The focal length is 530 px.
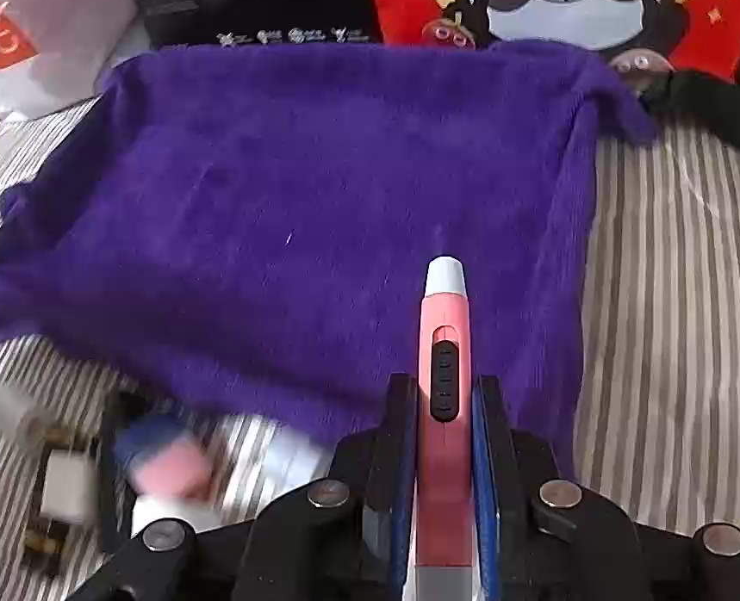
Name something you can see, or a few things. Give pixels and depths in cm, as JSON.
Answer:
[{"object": "small brown box", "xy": [45, 542], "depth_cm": 20.0}]

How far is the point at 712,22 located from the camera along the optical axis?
216 millimetres

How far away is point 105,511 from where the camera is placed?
19.6cm

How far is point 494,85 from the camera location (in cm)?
26.0

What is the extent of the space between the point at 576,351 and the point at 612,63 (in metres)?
0.187

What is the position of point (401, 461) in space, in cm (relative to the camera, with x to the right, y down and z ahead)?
(0.5, 2.8, 9.0)

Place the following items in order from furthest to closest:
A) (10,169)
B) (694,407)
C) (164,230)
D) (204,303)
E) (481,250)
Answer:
1. (10,169)
2. (164,230)
3. (204,303)
4. (481,250)
5. (694,407)

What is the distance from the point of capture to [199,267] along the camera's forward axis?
0.266m

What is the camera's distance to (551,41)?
244mm

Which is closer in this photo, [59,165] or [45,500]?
[45,500]

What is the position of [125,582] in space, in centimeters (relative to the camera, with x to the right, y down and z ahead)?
(-3.5, 3.9, 6.0)

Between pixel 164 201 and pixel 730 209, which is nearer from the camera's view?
pixel 730 209

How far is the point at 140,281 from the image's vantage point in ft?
0.890

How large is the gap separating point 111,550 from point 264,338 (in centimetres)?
12.0

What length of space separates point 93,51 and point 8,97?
11.3 centimetres

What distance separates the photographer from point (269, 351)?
23.0 cm

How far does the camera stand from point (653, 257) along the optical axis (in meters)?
0.217

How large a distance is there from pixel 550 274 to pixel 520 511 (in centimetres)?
13.3
